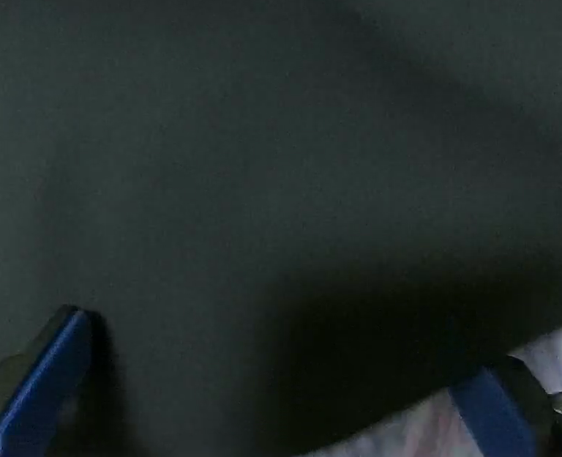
farther from camera: pixel x=72, y=128 or pixel x=462, y=435?
=> pixel x=72, y=128
Estimate depth: pixel x=186, y=157.
=> 0.100 m
what's the real distance pixel x=462, y=435 to pixel x=257, y=95
=> 0.086 m
So how far away from us is pixel x=544, y=183 in this picture?
=> 0.085 m
What's the depth to pixel x=53, y=386?
=> 0.083 m
